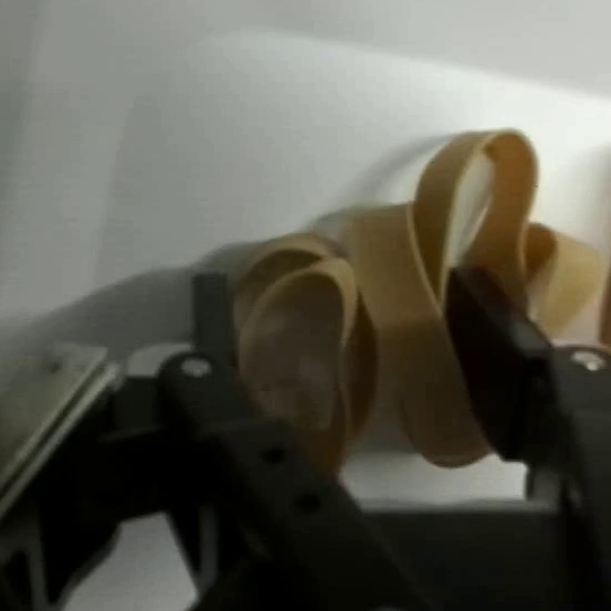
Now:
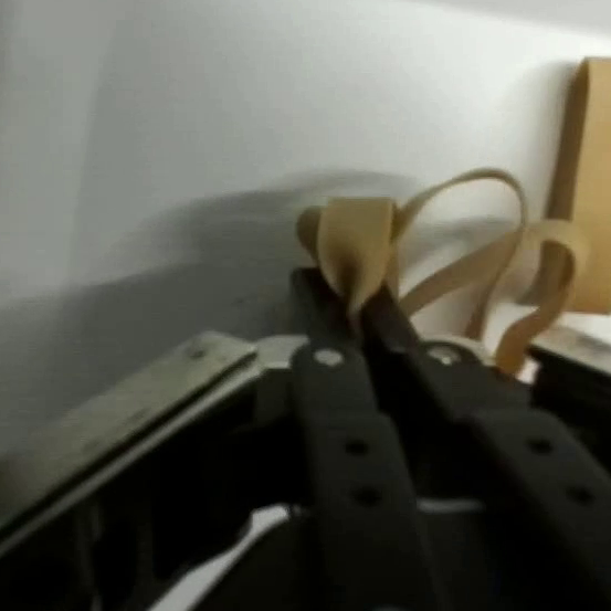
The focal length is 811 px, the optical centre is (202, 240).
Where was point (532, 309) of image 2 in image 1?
hidden
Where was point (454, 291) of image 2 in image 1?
hidden
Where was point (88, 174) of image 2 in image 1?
[81, 248]
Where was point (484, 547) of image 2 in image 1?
on the gripper
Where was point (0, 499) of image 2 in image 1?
on the gripper
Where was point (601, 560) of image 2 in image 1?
on the gripper
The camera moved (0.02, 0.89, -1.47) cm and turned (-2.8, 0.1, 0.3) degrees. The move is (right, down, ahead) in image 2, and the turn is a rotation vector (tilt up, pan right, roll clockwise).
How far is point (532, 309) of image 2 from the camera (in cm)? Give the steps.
Same point in image 1: hidden, so can't triangulate
Estimated depth ≈ 18.4 cm
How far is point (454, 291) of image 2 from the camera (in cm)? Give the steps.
Same point in image 1: hidden, so can't triangulate
Estimated depth ≈ 18.9 cm
